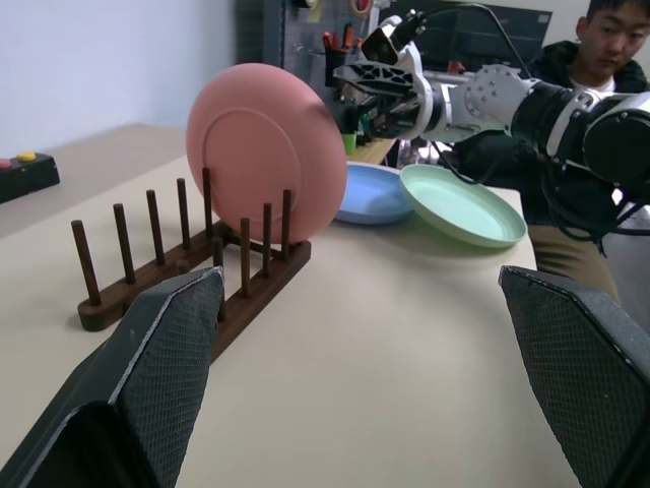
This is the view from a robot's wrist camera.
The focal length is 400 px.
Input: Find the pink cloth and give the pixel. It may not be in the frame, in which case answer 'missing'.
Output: missing
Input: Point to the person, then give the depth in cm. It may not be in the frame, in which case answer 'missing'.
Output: 611,37, 90.1cm
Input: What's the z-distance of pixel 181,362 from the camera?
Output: roughly 7.5cm
